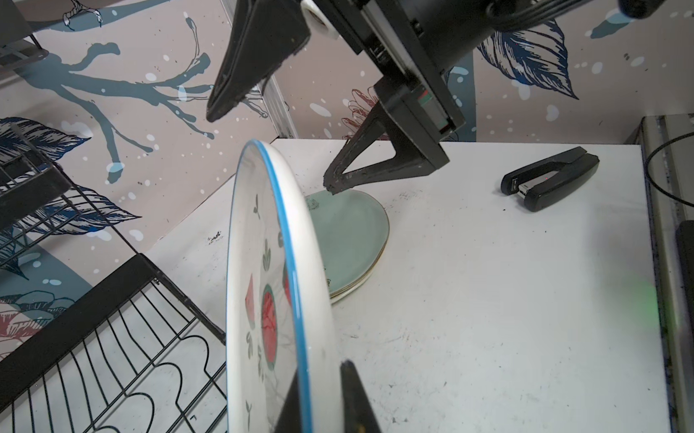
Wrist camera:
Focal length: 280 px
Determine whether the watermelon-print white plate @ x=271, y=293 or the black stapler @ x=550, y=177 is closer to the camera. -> the watermelon-print white plate
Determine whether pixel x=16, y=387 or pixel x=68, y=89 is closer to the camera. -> pixel x=16, y=387
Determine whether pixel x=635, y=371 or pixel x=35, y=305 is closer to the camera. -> pixel x=635, y=371
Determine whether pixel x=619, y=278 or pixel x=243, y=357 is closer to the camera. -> pixel x=243, y=357
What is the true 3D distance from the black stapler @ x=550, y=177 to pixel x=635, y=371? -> ~20.1cm
